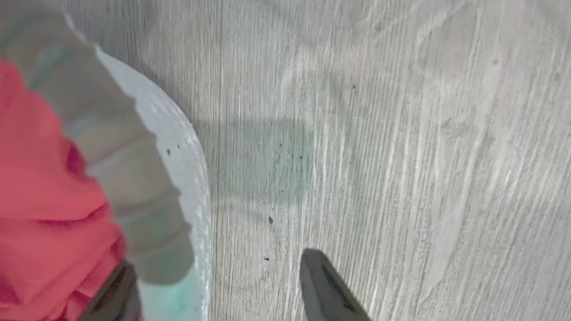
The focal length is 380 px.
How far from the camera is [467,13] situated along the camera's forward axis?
20.3 cm

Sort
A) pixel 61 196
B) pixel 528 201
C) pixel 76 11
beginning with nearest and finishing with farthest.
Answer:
pixel 61 196 → pixel 76 11 → pixel 528 201

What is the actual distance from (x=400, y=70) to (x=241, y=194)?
10.5 cm

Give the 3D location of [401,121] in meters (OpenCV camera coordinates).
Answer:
(0.059, -0.020, 0.212)

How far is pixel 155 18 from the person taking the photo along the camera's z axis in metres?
0.20

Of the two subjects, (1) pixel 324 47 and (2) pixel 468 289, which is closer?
(1) pixel 324 47

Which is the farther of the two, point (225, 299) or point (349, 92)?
point (225, 299)

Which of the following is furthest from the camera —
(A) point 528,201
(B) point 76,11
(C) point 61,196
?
(A) point 528,201

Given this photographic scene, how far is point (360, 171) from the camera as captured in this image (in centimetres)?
21.6

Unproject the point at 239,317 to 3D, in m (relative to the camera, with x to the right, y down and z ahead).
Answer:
(-0.029, 0.102, 0.235)

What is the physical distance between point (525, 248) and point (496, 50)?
0.11m

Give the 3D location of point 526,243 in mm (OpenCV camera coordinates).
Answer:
(132, 46, 227)

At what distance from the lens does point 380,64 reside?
0.676 ft

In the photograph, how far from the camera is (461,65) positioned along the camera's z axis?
208mm

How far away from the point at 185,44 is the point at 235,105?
42 mm

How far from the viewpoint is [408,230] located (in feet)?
0.73

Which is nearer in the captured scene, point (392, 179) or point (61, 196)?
point (61, 196)

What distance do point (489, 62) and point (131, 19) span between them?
18.2cm

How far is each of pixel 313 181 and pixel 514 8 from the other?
12.5 centimetres

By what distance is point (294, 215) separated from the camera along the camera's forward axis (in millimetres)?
222

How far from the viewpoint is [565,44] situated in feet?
0.68

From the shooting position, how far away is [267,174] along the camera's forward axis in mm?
217

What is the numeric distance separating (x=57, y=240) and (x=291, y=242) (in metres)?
0.13
